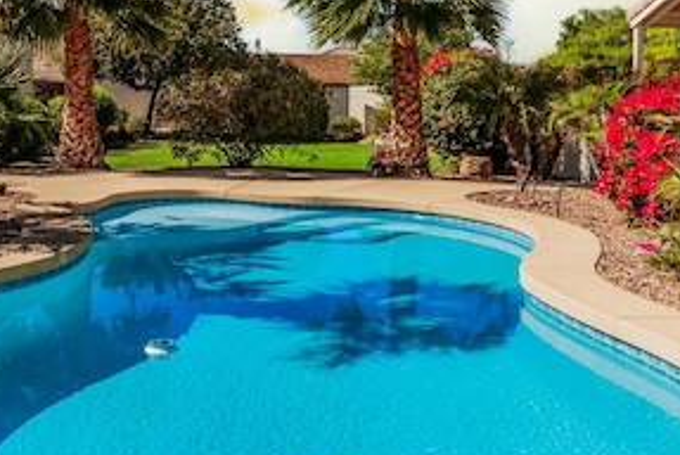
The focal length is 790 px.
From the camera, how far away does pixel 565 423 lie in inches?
276

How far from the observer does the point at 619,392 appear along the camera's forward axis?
7.49 m

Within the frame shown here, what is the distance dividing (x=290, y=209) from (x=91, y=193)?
4.09 m

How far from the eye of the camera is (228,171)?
64.8 feet

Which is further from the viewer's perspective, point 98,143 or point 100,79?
point 100,79

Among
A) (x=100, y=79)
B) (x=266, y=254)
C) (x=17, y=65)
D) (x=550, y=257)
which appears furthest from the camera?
(x=100, y=79)

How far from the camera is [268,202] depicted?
16.2m

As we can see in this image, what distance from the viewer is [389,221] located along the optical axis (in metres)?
15.1

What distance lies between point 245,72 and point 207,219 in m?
5.92

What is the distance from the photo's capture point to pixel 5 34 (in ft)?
58.2

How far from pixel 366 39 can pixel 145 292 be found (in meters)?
9.95

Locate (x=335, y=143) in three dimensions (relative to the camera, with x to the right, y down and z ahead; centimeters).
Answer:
(-23, -321, 2979)

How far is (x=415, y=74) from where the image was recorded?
1859cm

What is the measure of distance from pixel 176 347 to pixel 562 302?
416cm

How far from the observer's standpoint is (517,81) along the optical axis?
62.5 feet

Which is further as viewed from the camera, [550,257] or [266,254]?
[266,254]

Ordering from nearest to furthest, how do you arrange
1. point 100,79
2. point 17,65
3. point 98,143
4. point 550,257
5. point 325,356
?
1. point 325,356
2. point 550,257
3. point 17,65
4. point 98,143
5. point 100,79

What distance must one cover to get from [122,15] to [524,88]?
9.67 metres

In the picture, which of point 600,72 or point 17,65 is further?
point 600,72

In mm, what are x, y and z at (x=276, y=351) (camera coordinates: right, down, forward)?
(-691, 1284, 8420)

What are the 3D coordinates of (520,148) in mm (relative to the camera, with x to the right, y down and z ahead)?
(4218, -1938, 19354)

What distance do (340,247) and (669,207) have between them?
505 centimetres

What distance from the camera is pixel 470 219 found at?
14501 mm
